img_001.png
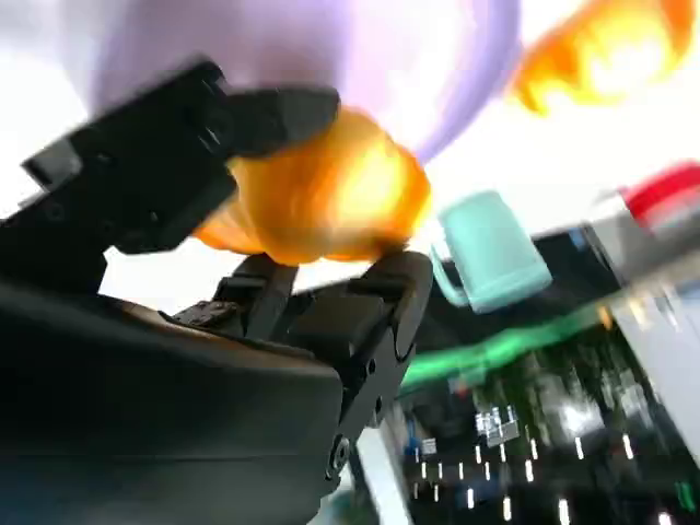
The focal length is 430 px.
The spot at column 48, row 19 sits 14.3 centimeters from the camera.
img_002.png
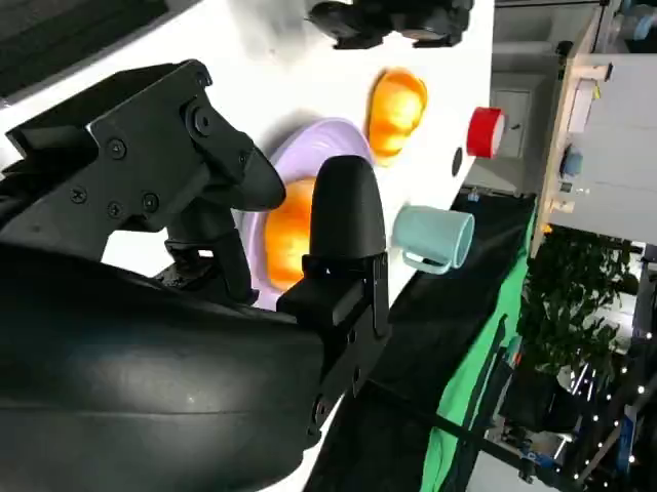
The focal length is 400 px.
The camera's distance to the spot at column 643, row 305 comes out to 390.6 centimeters.
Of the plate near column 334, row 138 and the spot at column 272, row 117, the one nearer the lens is the spot at column 272, row 117.
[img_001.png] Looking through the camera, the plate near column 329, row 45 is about 19.1 centimeters away.
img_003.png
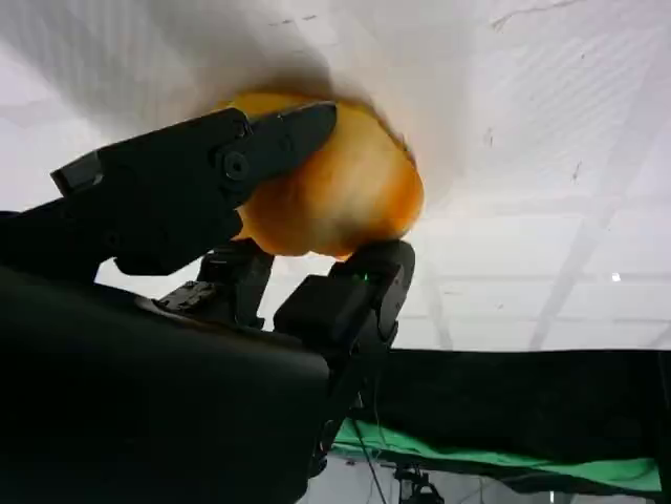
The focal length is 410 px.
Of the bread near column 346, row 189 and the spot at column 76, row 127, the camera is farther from the spot at column 76, row 127.
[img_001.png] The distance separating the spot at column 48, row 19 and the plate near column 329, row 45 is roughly 10.5 centimeters.
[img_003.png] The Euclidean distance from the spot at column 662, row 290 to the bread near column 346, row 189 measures 23.7 centimeters.
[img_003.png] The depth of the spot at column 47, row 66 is 14.7 centimeters.
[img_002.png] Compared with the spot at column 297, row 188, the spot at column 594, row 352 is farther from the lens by 360.4 centimeters.
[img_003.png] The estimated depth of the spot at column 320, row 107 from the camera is 11.1 centimeters.
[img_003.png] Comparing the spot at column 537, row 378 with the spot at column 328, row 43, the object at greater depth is the spot at column 537, row 378.
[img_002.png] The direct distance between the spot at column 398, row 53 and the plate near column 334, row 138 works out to 16.2 centimeters.
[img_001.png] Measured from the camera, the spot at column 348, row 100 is 22.6 centimeters away.
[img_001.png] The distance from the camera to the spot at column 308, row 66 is 19.8 centimeters.
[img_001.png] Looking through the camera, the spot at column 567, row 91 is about 23.9 centimeters away.
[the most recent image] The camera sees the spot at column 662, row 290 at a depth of 25.3 centimeters.
